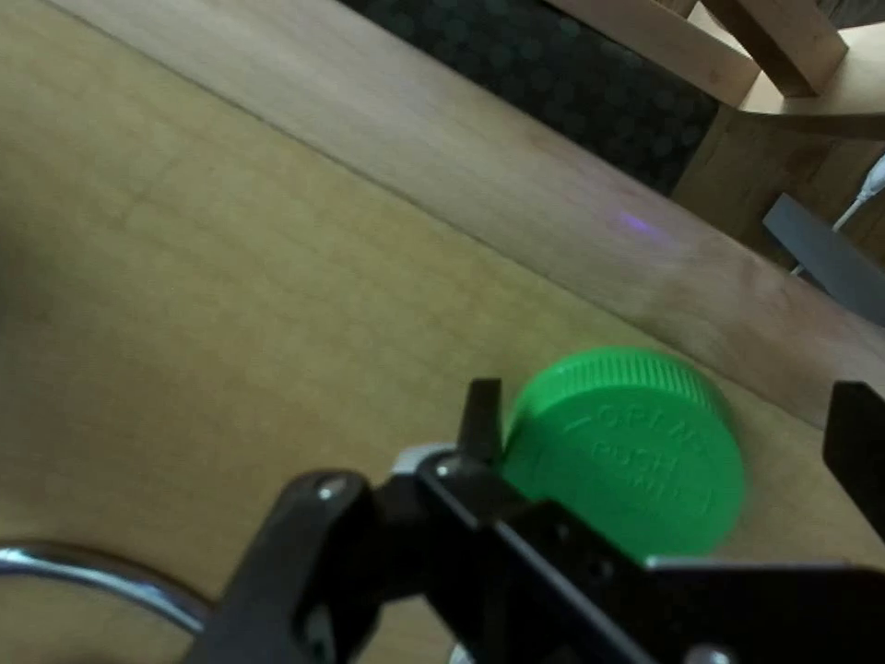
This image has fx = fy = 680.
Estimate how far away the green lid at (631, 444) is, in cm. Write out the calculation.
True span ≈ 6.0 cm
Opposite edges: (526, 384), (740, 507)
Span in pixels = √((740 − 526)² + (507 − 384)²) = 247 px
Depth = focal length × true span ÷ span in pixels = 680 × 6.0 ÷ 247 = 16.5 cm
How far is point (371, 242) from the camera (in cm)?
15.8
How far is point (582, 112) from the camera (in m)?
0.43
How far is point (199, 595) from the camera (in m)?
0.21
